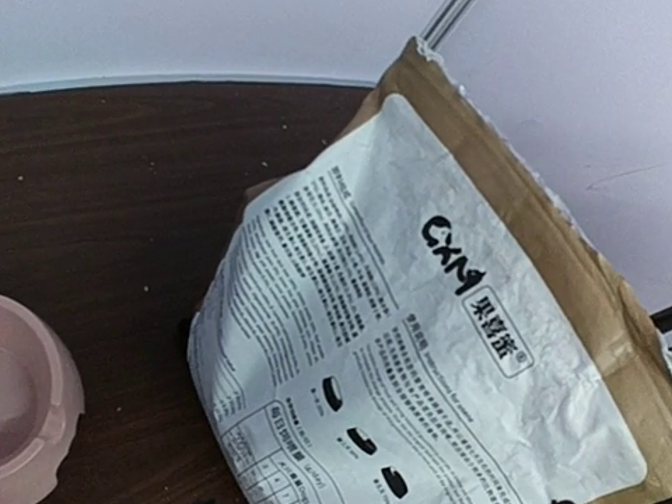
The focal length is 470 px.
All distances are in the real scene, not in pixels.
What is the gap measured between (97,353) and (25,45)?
0.373 metres

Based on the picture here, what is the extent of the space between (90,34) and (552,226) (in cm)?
54.5

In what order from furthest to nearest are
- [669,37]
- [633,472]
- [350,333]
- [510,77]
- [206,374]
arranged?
[510,77]
[669,37]
[206,374]
[350,333]
[633,472]

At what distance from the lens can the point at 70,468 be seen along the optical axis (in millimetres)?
284

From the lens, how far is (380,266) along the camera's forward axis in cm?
23.1

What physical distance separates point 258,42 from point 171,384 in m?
0.487

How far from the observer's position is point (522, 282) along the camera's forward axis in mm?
189

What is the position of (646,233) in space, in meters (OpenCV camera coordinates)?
(0.441, -0.034, 0.573)

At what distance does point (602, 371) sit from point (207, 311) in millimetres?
232

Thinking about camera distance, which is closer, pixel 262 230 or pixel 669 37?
pixel 262 230

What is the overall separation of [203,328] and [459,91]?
209 mm

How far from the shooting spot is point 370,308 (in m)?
0.227

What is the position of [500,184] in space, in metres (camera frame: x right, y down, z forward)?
(0.073, -0.031, 0.200)

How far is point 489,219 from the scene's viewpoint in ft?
0.661

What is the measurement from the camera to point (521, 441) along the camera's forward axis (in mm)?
183

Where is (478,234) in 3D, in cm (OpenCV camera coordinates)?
(6.3, -0.8, 20.4)

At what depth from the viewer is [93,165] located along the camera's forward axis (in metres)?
0.445

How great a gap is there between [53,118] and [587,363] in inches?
21.40

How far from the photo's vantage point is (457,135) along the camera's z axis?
8.46 inches

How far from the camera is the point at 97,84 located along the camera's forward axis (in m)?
0.514

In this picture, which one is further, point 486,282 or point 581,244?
point 486,282

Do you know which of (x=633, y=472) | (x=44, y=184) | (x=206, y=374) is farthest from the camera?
(x=44, y=184)
